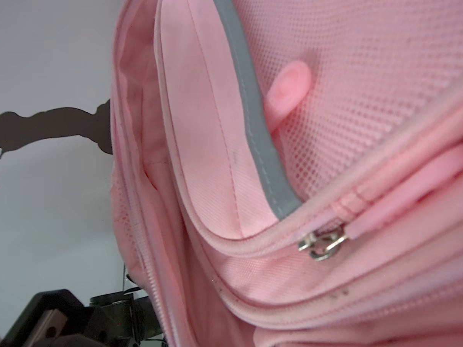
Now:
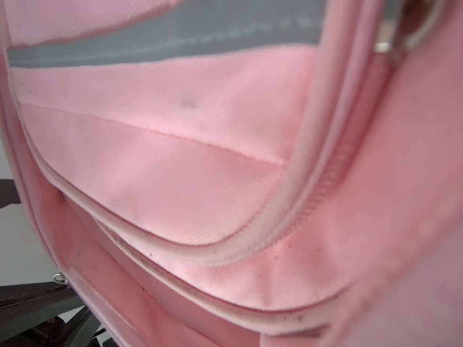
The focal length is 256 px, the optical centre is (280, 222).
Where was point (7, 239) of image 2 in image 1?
[69, 166]
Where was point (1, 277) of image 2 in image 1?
[52, 200]
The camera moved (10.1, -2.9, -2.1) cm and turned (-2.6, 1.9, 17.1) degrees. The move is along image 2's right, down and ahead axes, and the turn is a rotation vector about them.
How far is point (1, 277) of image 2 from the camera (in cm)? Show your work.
Same point in image 1: (52, 200)
Lens distortion: small
With the camera's turn undone = (52, 200) rotated by (2.6, -1.9, -17.1) degrees = (39, 259)
Disparity in x = 39 - 1 = 38 px
Pixels from centre = 39 - 280 = -241 px
Depth = (focal length * move right - pixels from centre * move ahead) / disparity = (256 * 10.1 - (-241) * (-2.1)) / 38 = (2585.6 - 506.1) / 38 = 2079.5 / 38 = 54.7 cm
